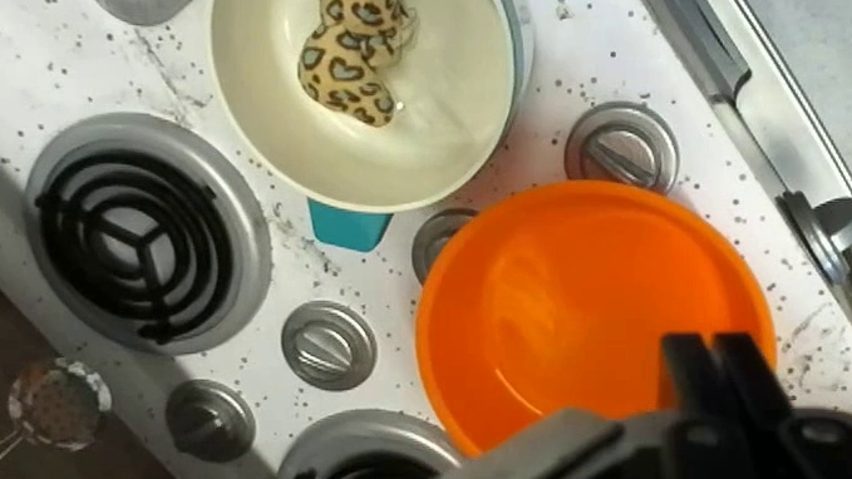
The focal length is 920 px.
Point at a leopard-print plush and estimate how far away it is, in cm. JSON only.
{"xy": [356, 43], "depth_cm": 37.9}
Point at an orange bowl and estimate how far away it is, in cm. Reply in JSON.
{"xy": [585, 268], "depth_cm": 44.8}
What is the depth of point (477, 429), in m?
0.454
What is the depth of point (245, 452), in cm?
55.0
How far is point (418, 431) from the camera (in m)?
0.515
